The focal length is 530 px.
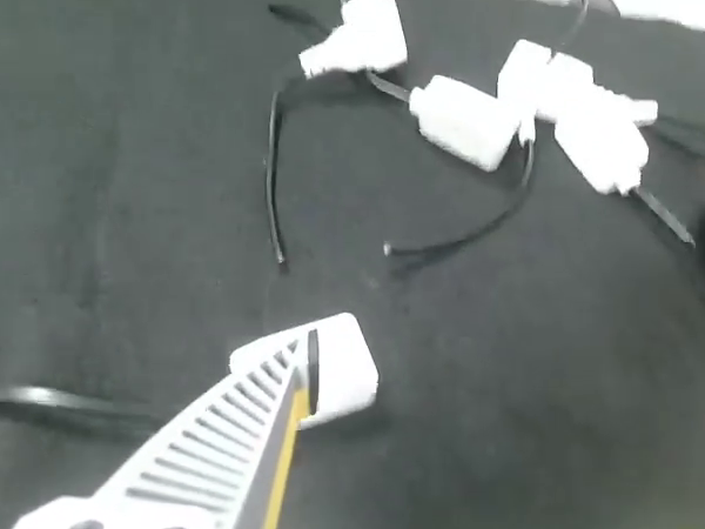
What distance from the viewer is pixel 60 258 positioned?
0.219m

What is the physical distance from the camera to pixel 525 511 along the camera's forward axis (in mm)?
199

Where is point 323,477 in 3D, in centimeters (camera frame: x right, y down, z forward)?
(-1.0, 7.6, 19.2)

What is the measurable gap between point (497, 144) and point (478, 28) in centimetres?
13.5

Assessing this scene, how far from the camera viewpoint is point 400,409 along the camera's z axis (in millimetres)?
211

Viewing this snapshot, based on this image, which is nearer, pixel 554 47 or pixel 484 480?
pixel 484 480

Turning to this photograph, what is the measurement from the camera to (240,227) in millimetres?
244

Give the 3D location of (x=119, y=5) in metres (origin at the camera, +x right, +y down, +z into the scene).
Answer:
(-0.138, -0.154, 0.314)

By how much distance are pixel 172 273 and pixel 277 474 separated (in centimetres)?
14.8

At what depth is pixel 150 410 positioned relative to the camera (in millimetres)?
194

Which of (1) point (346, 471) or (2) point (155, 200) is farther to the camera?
(2) point (155, 200)

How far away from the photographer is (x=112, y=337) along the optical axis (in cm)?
20.6

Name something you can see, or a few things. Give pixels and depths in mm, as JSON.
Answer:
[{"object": "socket", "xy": [340, 366], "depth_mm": 198}]

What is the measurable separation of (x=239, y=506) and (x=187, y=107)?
242 mm

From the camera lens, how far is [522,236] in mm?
271

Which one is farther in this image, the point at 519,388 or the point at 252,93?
the point at 252,93

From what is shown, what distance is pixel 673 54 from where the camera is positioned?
39.6cm

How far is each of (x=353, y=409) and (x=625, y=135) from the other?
8.49 inches
